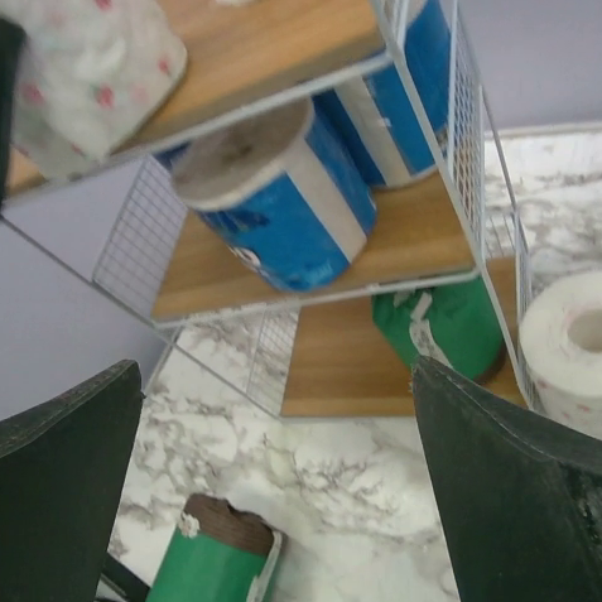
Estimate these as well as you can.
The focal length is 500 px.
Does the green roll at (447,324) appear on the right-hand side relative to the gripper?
yes

